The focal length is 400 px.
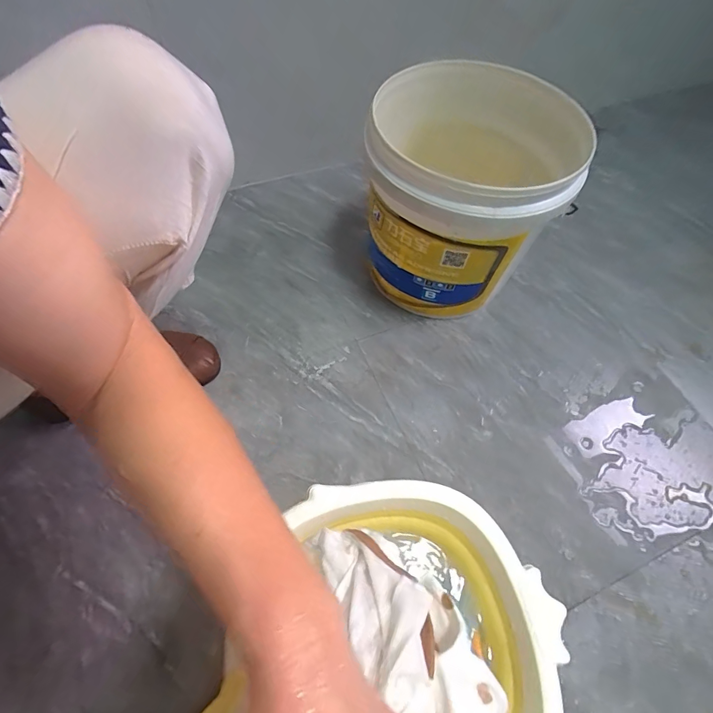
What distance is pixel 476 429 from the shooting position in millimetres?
529

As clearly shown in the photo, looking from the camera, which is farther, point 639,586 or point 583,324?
point 583,324

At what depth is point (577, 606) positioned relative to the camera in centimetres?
43.7

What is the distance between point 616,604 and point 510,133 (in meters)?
0.600

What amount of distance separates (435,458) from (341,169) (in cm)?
56.0

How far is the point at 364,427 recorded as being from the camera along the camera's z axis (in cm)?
52.4

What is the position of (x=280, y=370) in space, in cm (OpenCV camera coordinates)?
(-10.7, 1.9, 55.8)

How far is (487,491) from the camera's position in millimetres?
493

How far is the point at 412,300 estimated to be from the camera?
590 millimetres

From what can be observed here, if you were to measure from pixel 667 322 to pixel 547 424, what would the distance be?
0.280 m

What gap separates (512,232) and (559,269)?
28.3cm

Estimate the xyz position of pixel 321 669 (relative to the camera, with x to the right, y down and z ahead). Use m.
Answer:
(-0.015, 0.134, 0.170)

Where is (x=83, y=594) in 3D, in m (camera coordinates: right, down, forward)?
(-0.288, 0.251, 0.419)

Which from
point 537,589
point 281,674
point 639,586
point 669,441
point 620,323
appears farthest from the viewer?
point 620,323

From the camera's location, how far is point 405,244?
0.506m

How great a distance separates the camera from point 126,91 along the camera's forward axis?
222 millimetres

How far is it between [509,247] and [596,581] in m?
0.398

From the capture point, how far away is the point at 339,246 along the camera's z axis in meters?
0.681

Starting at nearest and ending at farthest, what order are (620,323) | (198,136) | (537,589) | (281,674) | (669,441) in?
1. (281,674)
2. (198,136)
3. (537,589)
4. (669,441)
5. (620,323)

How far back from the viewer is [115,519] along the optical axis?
1.485 ft

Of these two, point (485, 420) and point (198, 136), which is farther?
point (485, 420)

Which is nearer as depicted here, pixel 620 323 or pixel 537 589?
pixel 537 589

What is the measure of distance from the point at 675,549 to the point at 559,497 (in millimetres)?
138
